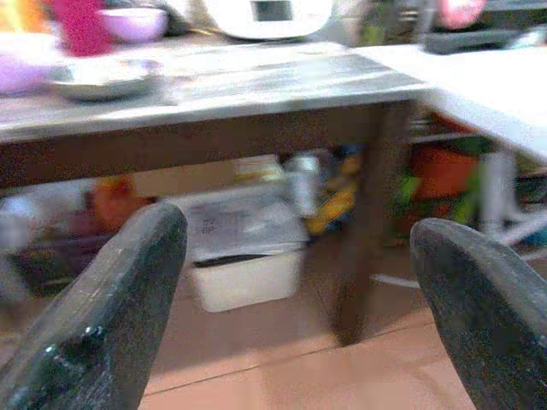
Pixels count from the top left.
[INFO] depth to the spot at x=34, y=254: 100.6 centimetres
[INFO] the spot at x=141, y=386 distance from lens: 7.3 centimetres
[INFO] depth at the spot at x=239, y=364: 90.6 centimetres
